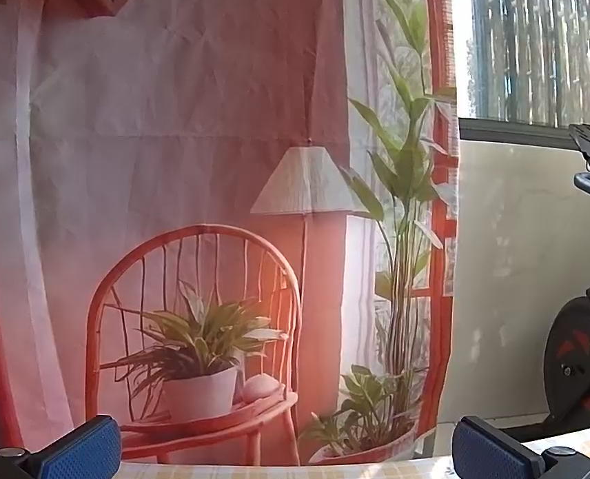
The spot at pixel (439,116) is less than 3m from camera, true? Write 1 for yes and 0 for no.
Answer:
1
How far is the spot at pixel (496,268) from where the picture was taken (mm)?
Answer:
1625
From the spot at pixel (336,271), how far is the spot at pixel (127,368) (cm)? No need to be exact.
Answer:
44
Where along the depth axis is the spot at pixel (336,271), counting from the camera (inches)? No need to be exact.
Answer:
40
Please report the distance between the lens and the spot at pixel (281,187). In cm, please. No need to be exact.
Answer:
89
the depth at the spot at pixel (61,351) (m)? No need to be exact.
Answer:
0.69
